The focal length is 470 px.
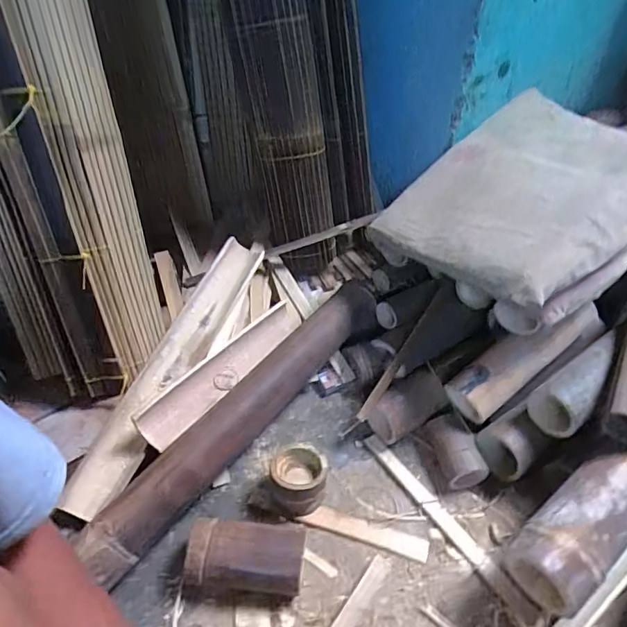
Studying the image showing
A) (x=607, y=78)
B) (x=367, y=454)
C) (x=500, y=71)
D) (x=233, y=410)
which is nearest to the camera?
(x=233, y=410)

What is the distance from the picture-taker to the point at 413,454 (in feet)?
2.266

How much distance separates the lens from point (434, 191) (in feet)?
2.269

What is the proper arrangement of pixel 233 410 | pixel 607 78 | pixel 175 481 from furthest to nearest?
1. pixel 607 78
2. pixel 233 410
3. pixel 175 481

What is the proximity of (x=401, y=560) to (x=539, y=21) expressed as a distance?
0.869m

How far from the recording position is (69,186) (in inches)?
22.59

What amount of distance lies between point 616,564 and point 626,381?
0.206 metres

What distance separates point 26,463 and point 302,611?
1.336 feet

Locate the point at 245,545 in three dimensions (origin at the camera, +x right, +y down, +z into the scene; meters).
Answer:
(-0.079, 0.268, 0.542)

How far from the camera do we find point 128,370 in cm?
66.0

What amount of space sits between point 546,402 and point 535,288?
16.9cm

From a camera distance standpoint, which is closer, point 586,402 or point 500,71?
point 586,402

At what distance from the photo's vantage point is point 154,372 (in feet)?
2.254

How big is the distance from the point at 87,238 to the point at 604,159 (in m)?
0.711

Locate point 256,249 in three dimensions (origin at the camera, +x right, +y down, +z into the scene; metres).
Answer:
(-0.101, -0.114, 0.835)

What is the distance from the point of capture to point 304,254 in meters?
0.856

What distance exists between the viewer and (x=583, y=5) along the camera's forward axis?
81.9 centimetres

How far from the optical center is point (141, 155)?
1.118 metres

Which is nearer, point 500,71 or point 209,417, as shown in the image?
point 209,417

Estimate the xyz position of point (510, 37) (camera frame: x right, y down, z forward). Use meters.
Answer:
(0.320, -0.447, 0.761)

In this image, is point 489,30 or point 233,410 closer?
point 233,410

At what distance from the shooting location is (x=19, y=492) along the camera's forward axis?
0.934 feet

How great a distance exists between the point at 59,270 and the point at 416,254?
1.540ft
